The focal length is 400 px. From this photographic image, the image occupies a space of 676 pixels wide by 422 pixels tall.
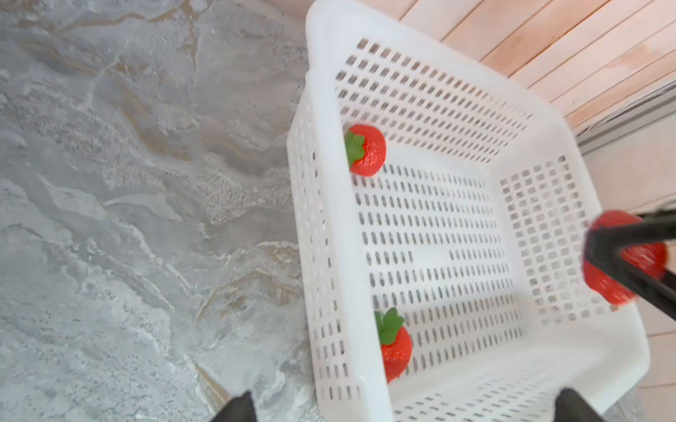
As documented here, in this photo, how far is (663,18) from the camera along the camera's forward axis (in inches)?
17.05

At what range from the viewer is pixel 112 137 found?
9.85 inches

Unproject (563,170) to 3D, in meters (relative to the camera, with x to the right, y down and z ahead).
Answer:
(0.243, -0.040, 0.392)

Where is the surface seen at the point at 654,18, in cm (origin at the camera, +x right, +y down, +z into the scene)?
(40.6, -23.0, 43.5)

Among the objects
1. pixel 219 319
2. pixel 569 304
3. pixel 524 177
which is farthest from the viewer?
pixel 524 177

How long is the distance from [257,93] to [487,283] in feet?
0.903

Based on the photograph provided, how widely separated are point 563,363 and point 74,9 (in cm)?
43.8

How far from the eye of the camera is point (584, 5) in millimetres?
410

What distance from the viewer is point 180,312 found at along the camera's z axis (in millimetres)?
240

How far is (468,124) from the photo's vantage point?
362mm

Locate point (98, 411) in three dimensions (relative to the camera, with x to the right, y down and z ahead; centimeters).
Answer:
(-10.5, 8.4, 20.9)

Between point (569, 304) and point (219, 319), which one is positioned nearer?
point (219, 319)

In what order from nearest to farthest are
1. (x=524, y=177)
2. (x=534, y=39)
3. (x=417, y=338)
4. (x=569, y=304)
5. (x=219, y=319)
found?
(x=219, y=319)
(x=417, y=338)
(x=569, y=304)
(x=524, y=177)
(x=534, y=39)

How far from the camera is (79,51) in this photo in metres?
0.255

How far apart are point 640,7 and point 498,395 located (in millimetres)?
457

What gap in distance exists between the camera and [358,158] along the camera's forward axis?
0.992 ft

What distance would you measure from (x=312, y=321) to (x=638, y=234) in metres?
0.185

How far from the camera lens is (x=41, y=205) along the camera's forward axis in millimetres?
223

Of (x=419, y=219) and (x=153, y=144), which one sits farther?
(x=419, y=219)

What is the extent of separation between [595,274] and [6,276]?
0.273 metres

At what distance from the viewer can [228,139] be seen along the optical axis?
0.949ft

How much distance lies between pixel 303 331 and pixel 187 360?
0.228 feet

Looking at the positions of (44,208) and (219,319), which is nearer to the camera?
(44,208)
